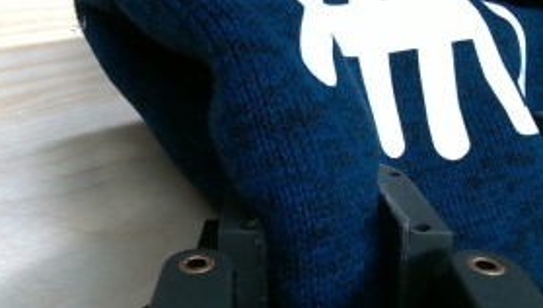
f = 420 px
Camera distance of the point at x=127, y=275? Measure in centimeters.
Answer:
11.1 cm
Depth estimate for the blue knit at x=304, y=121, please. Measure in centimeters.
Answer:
7.7 cm
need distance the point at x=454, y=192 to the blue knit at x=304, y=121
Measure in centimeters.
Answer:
6.1 cm
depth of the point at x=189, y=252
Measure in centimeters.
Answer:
7.3 cm
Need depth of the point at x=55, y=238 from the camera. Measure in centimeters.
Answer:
10.8 cm
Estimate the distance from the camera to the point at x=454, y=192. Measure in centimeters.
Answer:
11.5 cm
